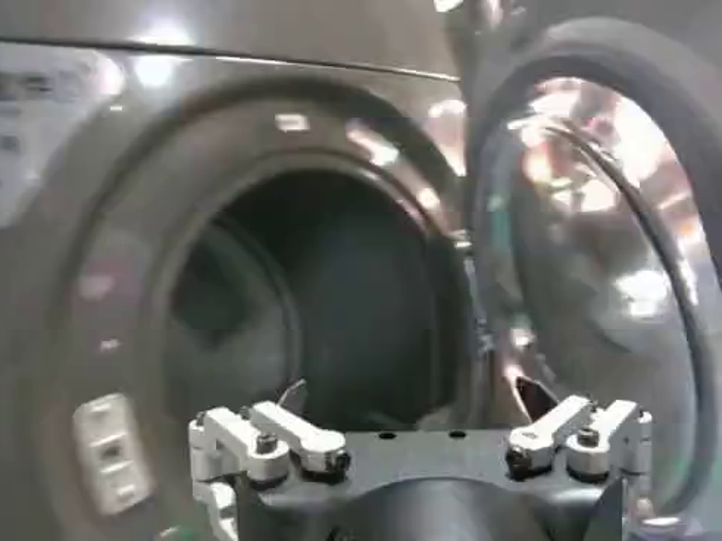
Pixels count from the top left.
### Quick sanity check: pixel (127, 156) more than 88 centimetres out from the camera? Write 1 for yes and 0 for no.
0

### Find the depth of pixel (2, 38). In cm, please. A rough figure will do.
36 centimetres

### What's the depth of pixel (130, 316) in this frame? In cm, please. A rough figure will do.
40 centimetres

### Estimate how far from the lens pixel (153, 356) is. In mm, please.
412 millimetres

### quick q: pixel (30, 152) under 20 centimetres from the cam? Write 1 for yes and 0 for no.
0

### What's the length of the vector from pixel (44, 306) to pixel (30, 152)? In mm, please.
111 millimetres

